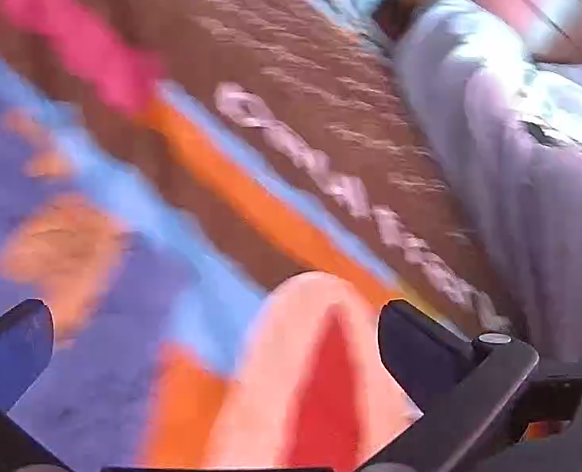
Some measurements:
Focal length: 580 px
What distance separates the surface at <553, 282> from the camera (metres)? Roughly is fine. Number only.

0.63

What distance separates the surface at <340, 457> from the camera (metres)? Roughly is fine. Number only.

0.31

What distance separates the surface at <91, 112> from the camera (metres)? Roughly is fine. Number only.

0.36

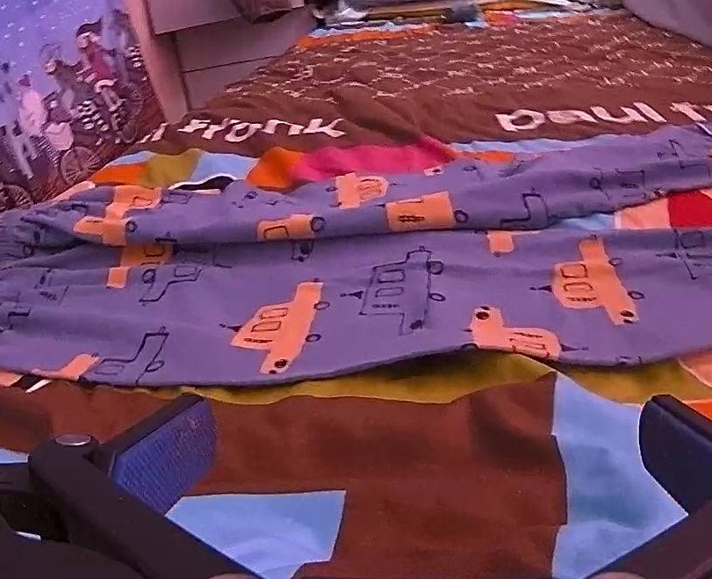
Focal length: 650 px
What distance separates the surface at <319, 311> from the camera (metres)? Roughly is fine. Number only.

0.38

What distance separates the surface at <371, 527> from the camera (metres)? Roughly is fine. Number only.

0.21

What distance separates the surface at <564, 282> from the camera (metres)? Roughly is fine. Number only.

0.38

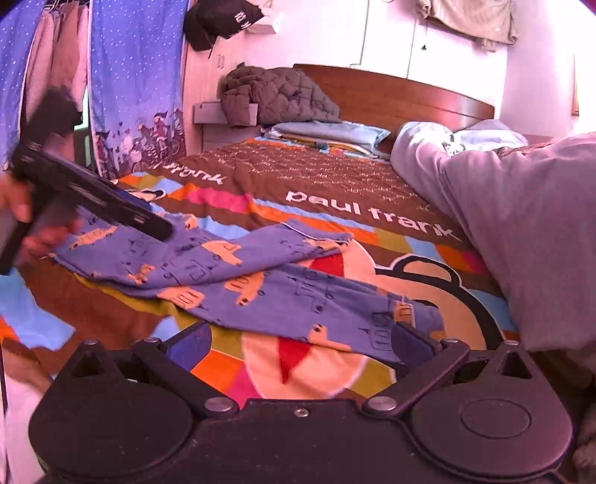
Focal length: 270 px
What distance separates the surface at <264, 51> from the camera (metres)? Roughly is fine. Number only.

1.76

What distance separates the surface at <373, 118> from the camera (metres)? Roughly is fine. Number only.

1.72

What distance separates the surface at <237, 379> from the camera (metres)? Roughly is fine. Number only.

0.21

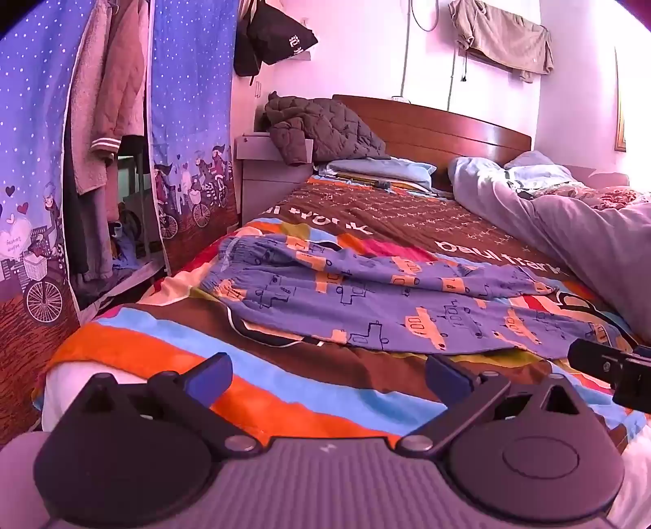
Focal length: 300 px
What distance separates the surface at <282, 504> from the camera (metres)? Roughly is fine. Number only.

0.04

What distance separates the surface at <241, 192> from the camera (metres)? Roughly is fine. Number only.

1.72

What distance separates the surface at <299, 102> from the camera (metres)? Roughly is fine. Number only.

1.63

